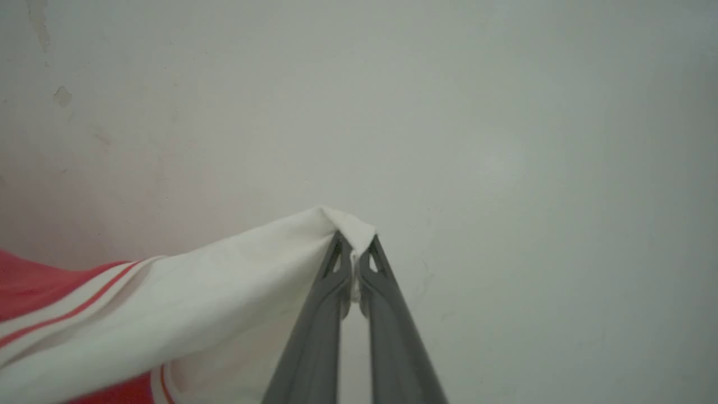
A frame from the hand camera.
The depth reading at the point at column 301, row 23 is 11 inches.
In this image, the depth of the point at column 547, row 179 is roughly 12 inches.
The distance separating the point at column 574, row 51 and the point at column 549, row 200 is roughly 7 inches.
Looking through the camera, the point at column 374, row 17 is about 11 inches away.
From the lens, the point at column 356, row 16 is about 11 inches away.
